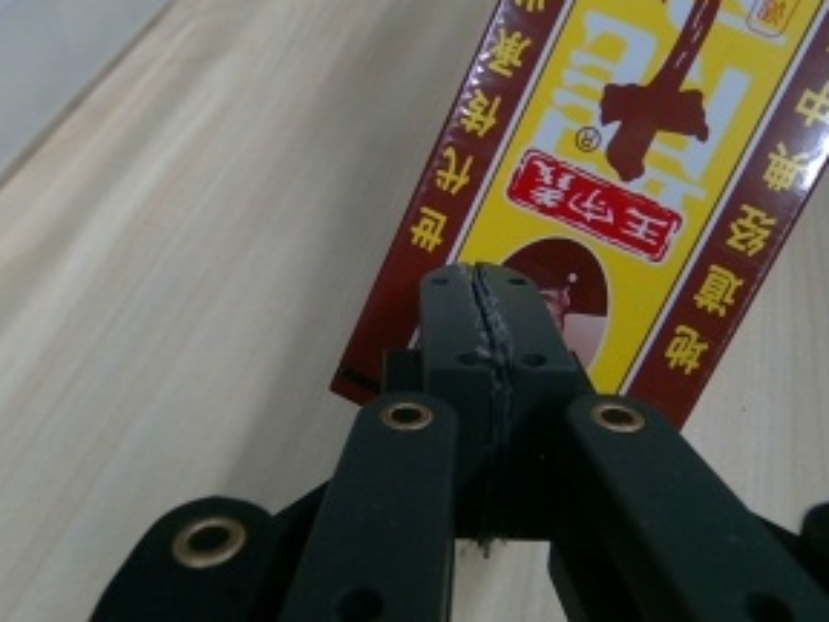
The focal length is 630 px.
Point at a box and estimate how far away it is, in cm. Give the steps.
Position in the image: (683, 50)
Edges: (464, 85), (787, 230)
Size in pixels = sqrt((787 - 464)^2 + (230 - 85)^2) = 354 px
True size ≈ 6.9 cm
Depth = focal length * true size / size in pixels = 630 * 6.9 / 354 = 12.3 cm
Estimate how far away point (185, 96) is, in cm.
21.9
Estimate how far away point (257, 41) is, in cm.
24.0
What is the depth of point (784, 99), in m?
0.12
